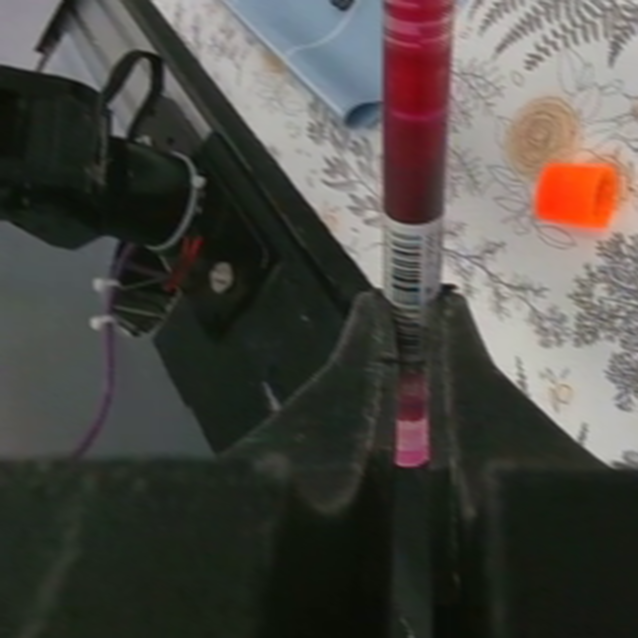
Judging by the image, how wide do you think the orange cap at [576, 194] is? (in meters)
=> 0.035
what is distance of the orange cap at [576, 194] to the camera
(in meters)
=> 0.357
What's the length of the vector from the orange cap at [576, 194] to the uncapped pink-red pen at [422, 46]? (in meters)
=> 0.250
